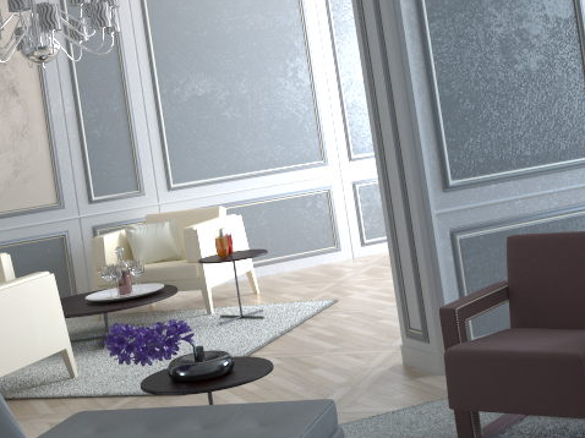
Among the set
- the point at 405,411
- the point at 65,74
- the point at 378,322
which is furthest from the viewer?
the point at 65,74

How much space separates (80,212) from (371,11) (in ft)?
12.0

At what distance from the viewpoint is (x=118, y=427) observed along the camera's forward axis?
9.86 ft

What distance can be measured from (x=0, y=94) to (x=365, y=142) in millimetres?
2819

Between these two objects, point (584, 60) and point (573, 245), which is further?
point (584, 60)

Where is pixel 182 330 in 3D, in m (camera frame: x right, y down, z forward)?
(-0.33, 0.34, 3.31)

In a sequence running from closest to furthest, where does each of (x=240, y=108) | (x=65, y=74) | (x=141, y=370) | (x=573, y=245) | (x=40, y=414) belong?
(x=573, y=245) → (x=40, y=414) → (x=141, y=370) → (x=65, y=74) → (x=240, y=108)

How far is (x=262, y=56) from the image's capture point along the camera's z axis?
812cm

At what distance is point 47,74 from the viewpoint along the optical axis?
7499mm

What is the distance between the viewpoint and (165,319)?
22.2 feet

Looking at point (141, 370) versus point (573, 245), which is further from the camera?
point (141, 370)

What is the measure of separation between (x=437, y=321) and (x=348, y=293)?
2.35 metres

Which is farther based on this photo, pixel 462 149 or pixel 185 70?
pixel 185 70

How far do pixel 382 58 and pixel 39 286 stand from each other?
2.04 meters

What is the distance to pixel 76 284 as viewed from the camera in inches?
301

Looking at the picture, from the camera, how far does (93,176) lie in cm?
765

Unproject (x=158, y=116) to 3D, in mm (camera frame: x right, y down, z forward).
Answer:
(-973, -740, 7819)

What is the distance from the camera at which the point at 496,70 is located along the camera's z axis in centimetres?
465

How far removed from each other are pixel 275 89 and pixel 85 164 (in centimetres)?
157

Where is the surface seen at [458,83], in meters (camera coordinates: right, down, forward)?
(0.70, -0.57, 4.58)

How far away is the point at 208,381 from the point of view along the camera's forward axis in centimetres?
329

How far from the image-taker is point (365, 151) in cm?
847

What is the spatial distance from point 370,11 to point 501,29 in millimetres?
568
